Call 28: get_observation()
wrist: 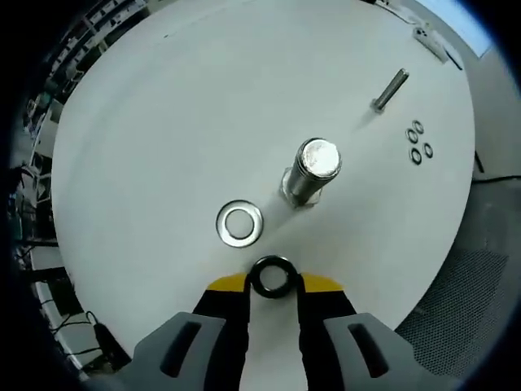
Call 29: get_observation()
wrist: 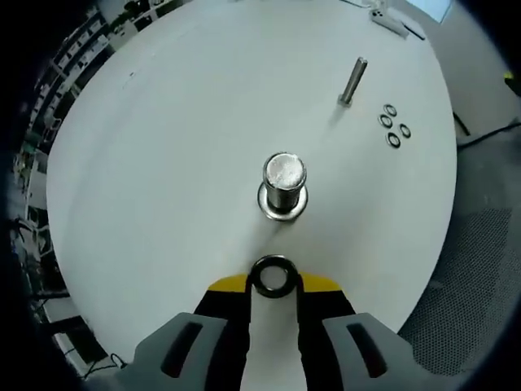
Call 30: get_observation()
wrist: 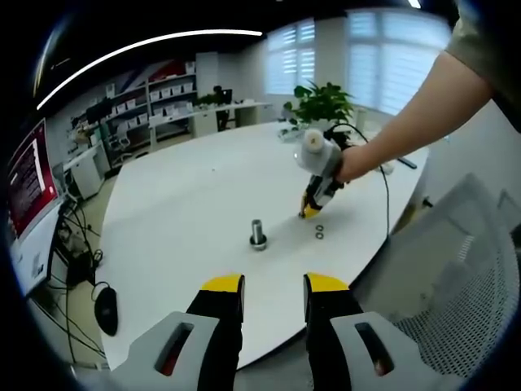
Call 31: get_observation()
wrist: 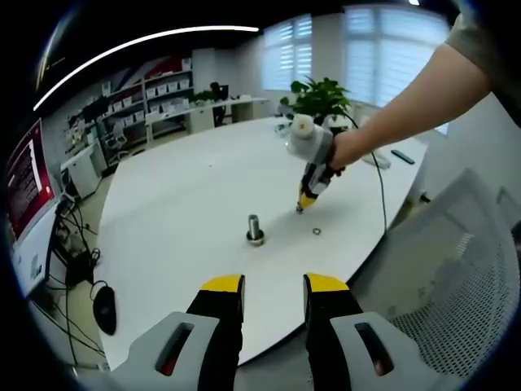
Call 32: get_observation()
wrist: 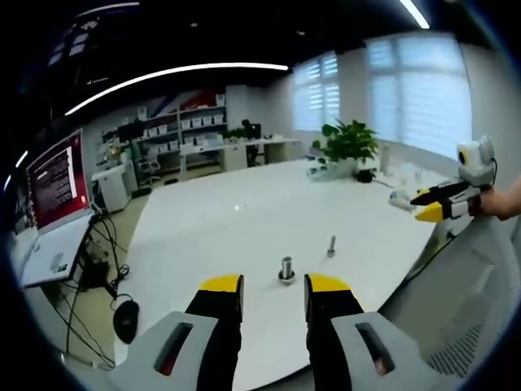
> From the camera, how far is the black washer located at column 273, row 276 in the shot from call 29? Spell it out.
Thirteen centimetres.
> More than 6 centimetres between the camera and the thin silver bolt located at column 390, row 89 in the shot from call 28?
Yes.
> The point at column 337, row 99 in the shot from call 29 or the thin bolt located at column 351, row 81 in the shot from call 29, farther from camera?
The point at column 337, row 99 in the shot from call 29.
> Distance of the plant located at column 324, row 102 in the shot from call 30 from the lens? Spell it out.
Eighty-three centimetres.
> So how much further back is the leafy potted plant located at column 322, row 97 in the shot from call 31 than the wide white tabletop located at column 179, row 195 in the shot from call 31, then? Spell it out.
Thirty-four centimetres.
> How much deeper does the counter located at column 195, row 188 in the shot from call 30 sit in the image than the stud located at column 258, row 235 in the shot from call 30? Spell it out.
Twenty-two centimetres.
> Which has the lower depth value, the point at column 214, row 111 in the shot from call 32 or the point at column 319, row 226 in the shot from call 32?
The point at column 319, row 226 in the shot from call 32.
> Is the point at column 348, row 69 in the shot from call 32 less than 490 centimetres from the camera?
Yes.
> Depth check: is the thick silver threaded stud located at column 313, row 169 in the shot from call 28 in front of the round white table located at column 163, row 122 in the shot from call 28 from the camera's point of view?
Yes.
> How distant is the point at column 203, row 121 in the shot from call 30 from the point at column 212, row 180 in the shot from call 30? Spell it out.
Two hundred fifty-nine centimetres.
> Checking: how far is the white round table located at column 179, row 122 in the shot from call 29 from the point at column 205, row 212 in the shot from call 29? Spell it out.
Eleven centimetres.
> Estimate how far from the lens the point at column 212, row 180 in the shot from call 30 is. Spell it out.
Fifty-eight centimetres.
